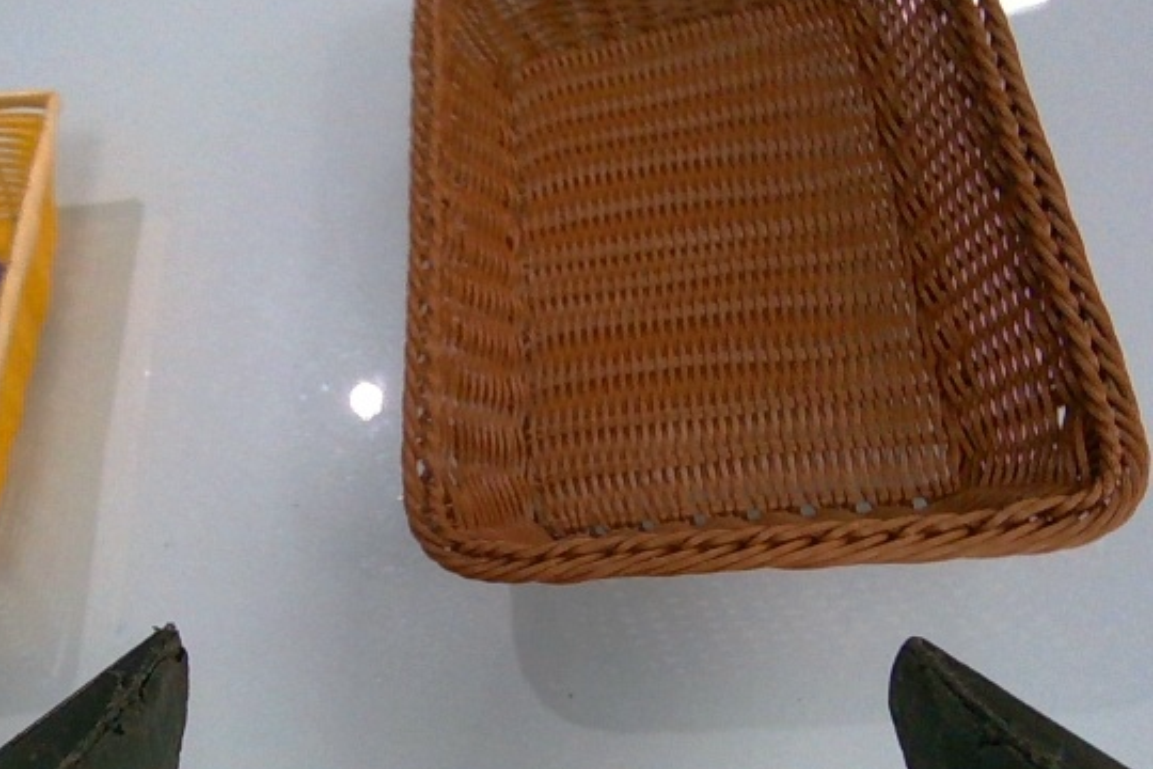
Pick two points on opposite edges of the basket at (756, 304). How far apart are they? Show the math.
Actual span: about 24.0 cm
Edge pixels: (411, 263), (1085, 263)
Apparent span = 1085 - 411 = 674 px
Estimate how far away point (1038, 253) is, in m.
0.295
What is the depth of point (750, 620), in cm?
33.1
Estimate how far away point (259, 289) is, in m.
0.440
